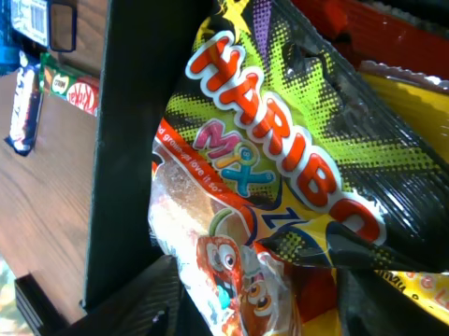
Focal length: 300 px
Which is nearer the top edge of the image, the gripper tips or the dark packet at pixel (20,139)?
The dark packet at pixel (20,139) is nearer the top of the image than the gripper tips.
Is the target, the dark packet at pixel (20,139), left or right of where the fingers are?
Hmm, left.
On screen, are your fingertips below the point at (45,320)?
Nope.
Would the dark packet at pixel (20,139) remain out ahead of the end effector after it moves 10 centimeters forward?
yep
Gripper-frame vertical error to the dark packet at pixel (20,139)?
You'd move 4.7 centimeters down.
